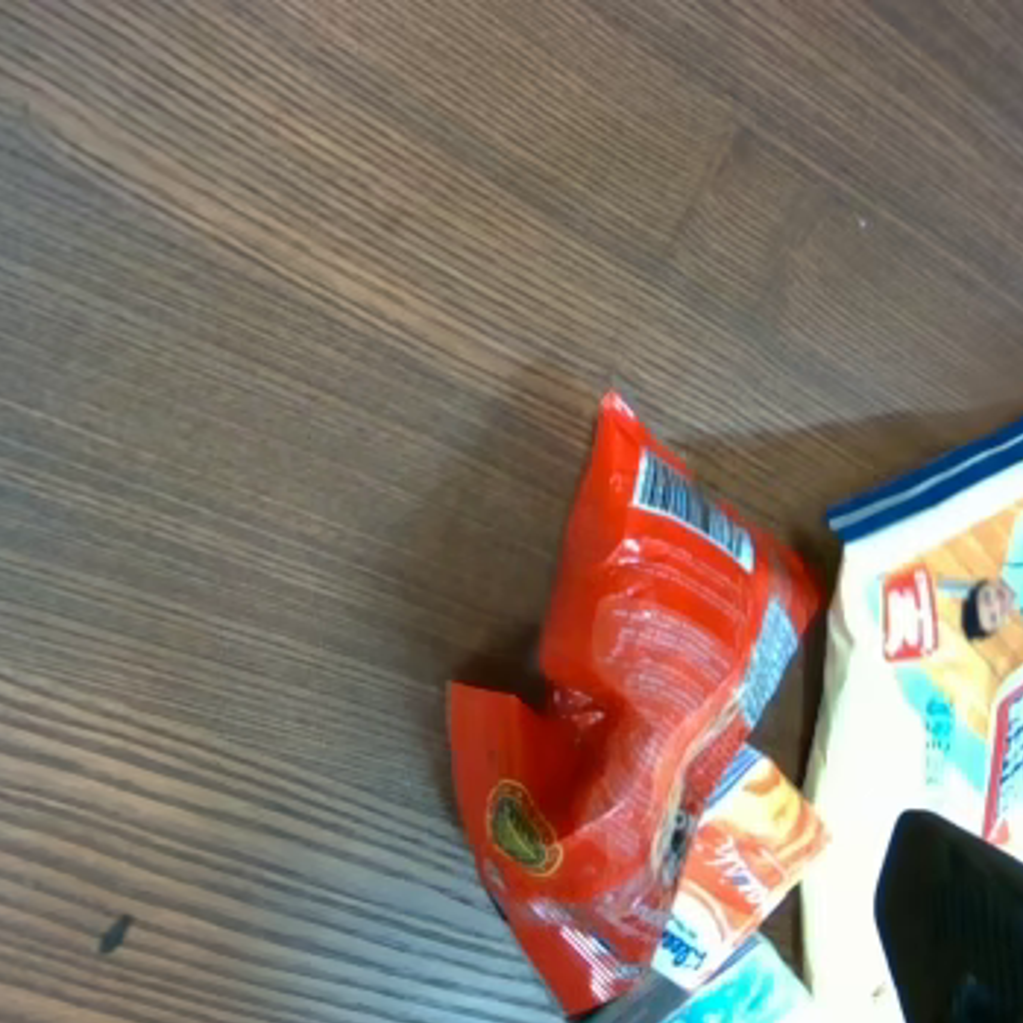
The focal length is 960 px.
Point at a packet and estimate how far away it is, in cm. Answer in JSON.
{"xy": [681, 605], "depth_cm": 24.2}
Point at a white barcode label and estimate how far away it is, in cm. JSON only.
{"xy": [669, 496], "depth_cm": 25.0}
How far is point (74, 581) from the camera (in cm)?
24.4
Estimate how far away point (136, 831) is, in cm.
26.4
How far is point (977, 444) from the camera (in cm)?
31.7
